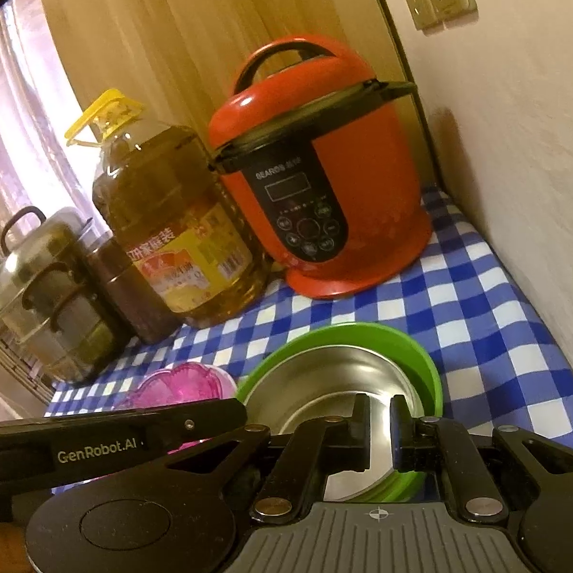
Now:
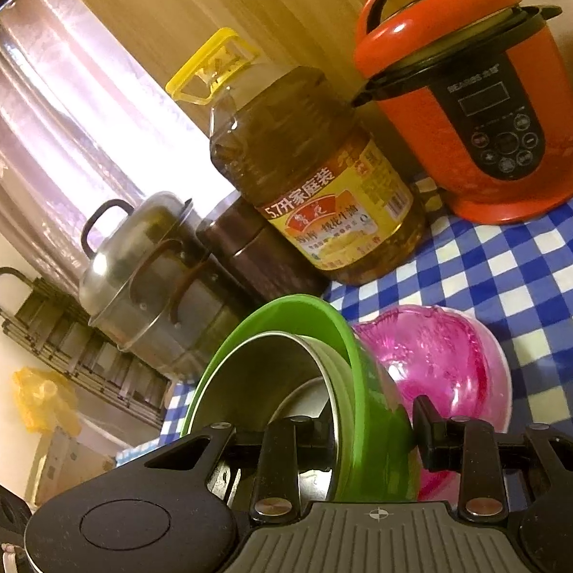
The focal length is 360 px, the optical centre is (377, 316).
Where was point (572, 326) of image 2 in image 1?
hidden
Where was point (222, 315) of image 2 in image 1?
[98, 329]
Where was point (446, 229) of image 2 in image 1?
[274, 293]
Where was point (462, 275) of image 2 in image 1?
[265, 341]
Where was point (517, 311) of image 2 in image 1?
hidden
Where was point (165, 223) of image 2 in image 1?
[63, 239]
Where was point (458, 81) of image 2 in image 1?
[264, 170]
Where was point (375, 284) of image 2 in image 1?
[208, 331]
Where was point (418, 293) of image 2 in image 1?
[230, 349]
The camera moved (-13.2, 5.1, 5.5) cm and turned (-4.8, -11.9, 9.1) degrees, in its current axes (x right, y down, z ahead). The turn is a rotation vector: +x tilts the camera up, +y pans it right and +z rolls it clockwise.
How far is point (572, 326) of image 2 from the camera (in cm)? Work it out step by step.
Same point in image 1: hidden, so can't triangulate
Depth by eye ≈ 26.0 cm
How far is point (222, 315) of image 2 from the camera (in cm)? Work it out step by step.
Same point in image 1: (98, 329)
Lens distortion: too large to triangulate
Depth by eye ≈ 53.9 cm
